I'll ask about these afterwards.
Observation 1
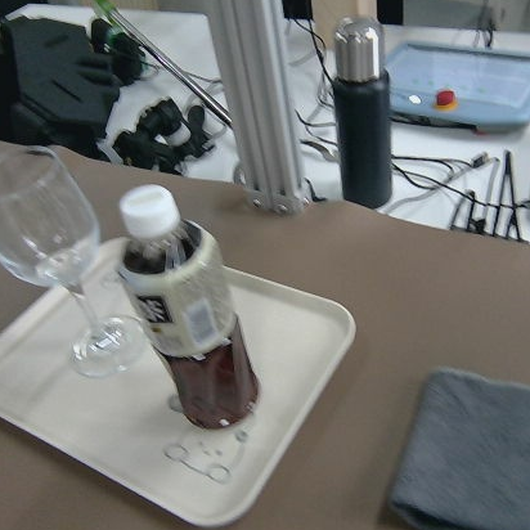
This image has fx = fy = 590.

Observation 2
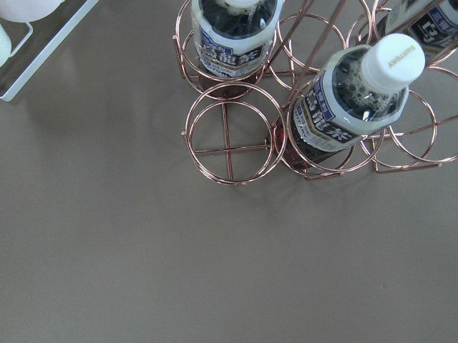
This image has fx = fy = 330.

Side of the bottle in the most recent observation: right.
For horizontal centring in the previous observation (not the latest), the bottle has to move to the right.
